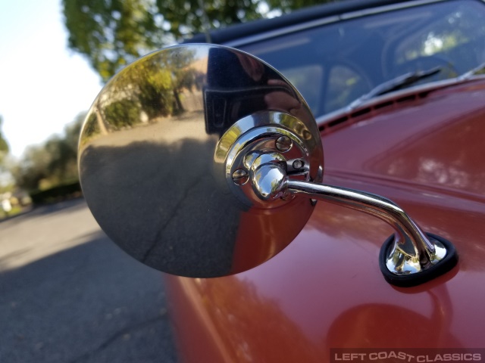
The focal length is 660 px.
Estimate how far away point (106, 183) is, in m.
0.364
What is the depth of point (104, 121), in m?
0.353
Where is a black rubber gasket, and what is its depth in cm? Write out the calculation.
Position in the image: (423, 274)
Opposite edges: (380, 270), (457, 259)
Size in the image = √((457 - 380)² + (270 - 259)²) = 78 px
Real size ≈ 4.2 cm
Distance = focal length × real size / size in the image = 660 × 4.2 / 78 = 35.5 cm
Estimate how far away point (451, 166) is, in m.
0.484
